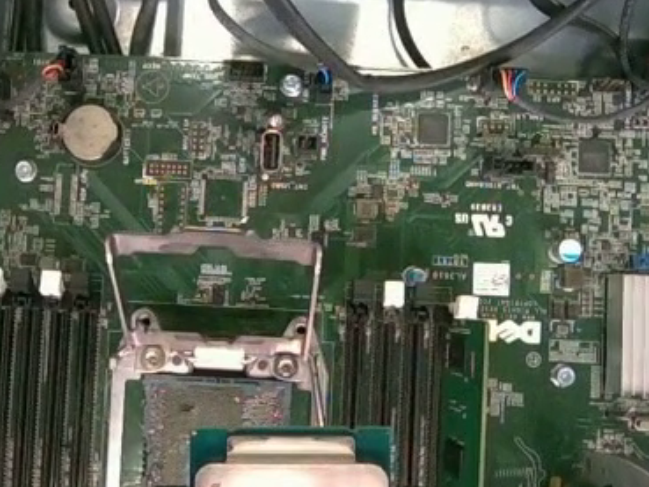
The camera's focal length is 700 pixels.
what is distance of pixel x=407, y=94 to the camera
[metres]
Estimated at 0.257 m.

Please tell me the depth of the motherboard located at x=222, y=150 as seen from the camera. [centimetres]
Somewhere near 25.0 cm.

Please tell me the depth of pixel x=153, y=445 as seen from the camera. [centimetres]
23.8 cm.

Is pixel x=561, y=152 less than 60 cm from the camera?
Yes

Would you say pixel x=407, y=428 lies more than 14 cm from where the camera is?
Yes

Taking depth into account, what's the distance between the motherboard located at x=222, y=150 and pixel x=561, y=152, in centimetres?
Roughly 12.2 cm in a straight line.

